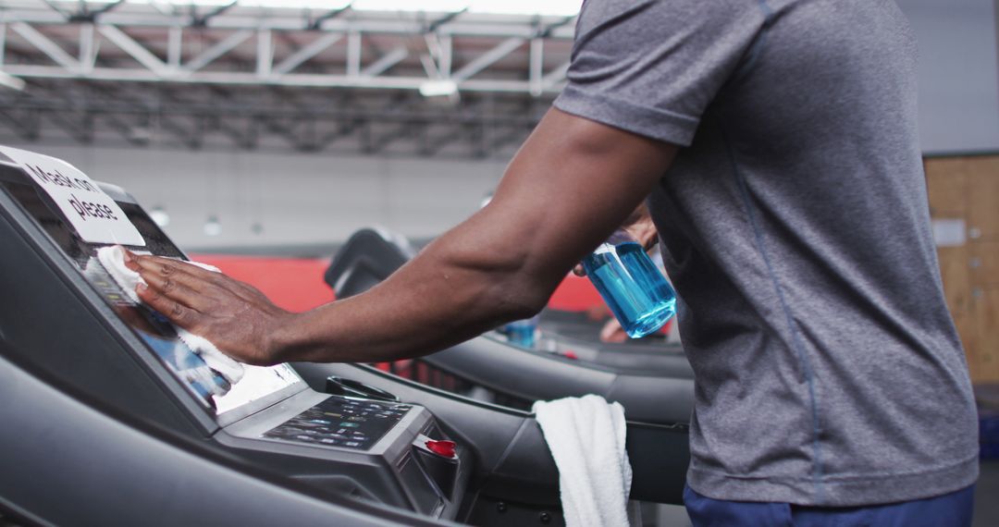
Q1. Can you tell how far the white towel on treadmill at (x=185, y=336) is from the camera? Tell me briefly.
A1. It's 93.6 centimeters away.

Q2. Is the spot at pixel (x=421, y=270) or the treadmill at (x=524, y=366) the nearer one? Tell me briefly.
A2. That would be the spot at pixel (x=421, y=270).

Q3. i need the depth for the spot at pixel (x=845, y=108)
Tell me briefly.
A3. About 80.0 centimeters from the camera.

Q4. What's the distance to the spot at pixel (x=749, y=169) from the camera position? Tell me briefly.
A4. The spot at pixel (x=749, y=169) sits about 81.2 centimeters away.

Q5. Camera-to-spot at pixel (x=8, y=262) range? Tell me briefly.
A5. 87.8 centimeters, roughly.

Q6. How far apart, point to point, are the white towel on treadmill at (x=185, y=336) and the treadmill at (x=524, y=366)? Tell me briefly.
A6. Looks like 81.2 centimeters.

